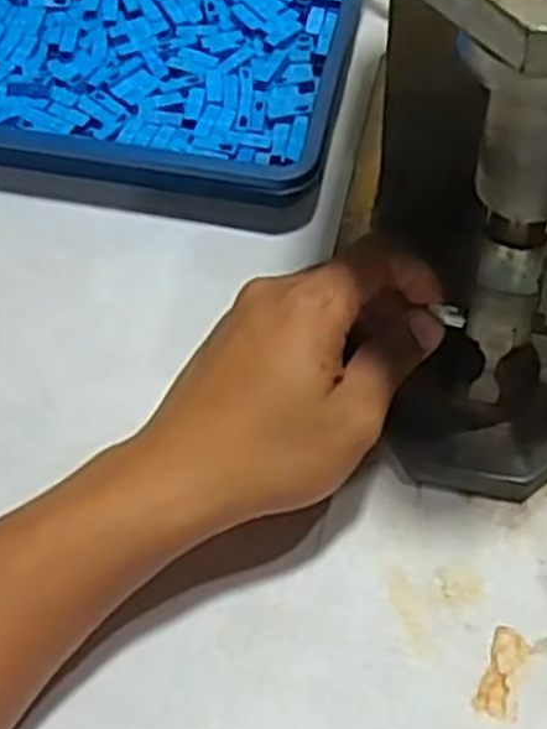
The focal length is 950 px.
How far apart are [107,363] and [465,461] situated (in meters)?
0.173

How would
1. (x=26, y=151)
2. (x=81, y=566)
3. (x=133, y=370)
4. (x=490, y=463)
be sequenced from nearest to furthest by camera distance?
(x=81, y=566), (x=490, y=463), (x=133, y=370), (x=26, y=151)

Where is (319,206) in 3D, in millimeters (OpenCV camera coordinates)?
(25, -84, 497)

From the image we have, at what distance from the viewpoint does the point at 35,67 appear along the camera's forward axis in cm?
53.7

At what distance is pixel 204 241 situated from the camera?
18.97 inches

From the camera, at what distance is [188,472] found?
33.1cm

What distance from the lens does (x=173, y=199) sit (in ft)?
1.630

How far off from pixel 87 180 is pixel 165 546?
0.809 feet

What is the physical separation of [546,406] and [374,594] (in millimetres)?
110

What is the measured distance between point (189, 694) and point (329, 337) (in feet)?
0.476

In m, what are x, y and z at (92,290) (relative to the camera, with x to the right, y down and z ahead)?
(-0.091, -0.037, 0.473)

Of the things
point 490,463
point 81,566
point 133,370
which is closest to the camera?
point 81,566

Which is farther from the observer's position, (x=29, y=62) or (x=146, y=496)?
(x=29, y=62)

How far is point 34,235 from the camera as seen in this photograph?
1.631ft

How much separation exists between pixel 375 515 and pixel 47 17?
1.186 ft

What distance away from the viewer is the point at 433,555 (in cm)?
38.9

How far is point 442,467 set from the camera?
0.393 m

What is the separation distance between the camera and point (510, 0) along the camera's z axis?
0.238 meters

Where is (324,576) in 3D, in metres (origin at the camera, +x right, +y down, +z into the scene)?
(0.021, 0.085, 0.387)

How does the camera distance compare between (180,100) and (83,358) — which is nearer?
(83,358)

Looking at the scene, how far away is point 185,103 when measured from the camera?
51.5cm

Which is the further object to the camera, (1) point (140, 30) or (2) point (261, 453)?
(1) point (140, 30)

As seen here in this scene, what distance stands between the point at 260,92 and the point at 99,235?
120 mm
